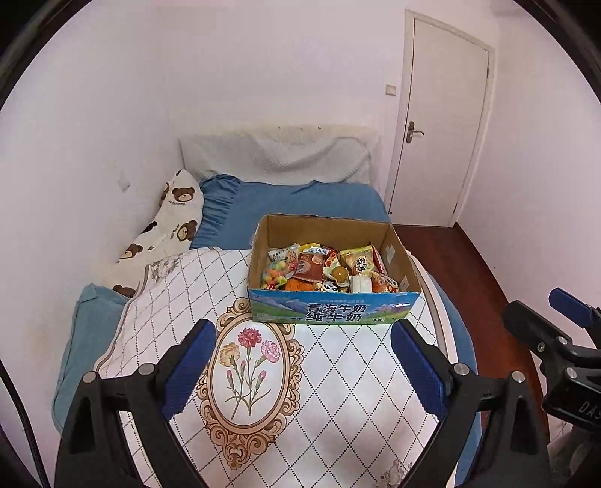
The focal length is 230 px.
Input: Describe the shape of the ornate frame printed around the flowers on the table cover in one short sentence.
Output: The frame is roughly oval.
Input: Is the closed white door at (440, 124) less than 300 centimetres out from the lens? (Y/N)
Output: Y
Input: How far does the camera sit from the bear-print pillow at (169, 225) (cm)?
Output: 119.2
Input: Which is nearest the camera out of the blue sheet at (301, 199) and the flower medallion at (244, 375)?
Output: flower medallion
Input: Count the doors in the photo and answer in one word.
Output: One
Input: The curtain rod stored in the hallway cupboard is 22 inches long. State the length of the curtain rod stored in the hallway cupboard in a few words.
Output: 22 inches
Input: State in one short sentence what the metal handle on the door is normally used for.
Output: It is used to open and close the door.
